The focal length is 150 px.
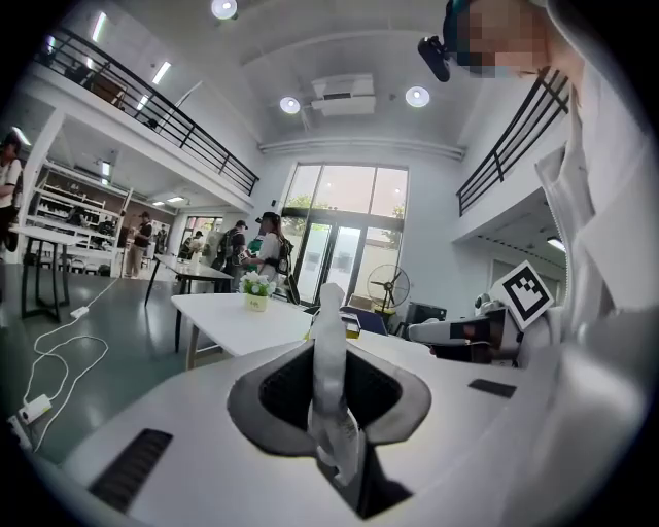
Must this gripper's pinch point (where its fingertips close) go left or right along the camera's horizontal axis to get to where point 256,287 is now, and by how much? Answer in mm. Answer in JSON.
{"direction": "left", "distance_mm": 332}

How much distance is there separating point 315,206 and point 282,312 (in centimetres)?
398.6

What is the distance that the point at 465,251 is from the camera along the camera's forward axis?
2878mm

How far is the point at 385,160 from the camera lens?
3.776 metres

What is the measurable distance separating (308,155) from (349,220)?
102.93 inches

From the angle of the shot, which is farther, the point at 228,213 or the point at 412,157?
the point at 228,213

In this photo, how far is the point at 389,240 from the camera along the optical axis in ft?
12.050

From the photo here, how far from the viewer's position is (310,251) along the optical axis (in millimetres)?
4194

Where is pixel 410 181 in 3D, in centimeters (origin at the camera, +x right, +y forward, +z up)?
(221.8, 350.0, 214.1)

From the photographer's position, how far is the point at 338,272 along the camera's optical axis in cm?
391.1

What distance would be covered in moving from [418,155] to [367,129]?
1649 mm

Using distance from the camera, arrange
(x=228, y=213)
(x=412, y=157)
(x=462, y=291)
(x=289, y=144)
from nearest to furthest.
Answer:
(x=462, y=291)
(x=412, y=157)
(x=289, y=144)
(x=228, y=213)

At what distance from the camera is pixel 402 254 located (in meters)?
3.361

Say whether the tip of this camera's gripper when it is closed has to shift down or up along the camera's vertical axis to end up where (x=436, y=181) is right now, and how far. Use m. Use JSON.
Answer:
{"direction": "up", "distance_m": 2.182}

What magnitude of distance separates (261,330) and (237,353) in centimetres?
18.2

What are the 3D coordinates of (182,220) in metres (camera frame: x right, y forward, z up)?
(-6.320, 5.310, 1.883)

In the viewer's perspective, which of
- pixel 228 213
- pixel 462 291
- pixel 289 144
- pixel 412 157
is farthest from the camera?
pixel 228 213

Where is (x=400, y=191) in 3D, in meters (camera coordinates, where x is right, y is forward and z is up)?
(1.990, 3.709, 1.910)

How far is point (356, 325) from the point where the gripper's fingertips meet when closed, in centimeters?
58.7

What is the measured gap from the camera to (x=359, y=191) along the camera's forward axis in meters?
4.027

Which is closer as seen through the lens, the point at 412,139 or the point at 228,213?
the point at 412,139

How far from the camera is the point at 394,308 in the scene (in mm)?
3235

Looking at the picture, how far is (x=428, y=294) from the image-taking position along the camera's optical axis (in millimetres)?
3051

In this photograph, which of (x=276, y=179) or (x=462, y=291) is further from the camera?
(x=276, y=179)

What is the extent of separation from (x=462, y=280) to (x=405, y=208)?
7.276 ft

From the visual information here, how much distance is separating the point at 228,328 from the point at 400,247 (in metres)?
3.782

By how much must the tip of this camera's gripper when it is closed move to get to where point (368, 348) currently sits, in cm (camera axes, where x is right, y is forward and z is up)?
(16.4, 46.1, -29.3)
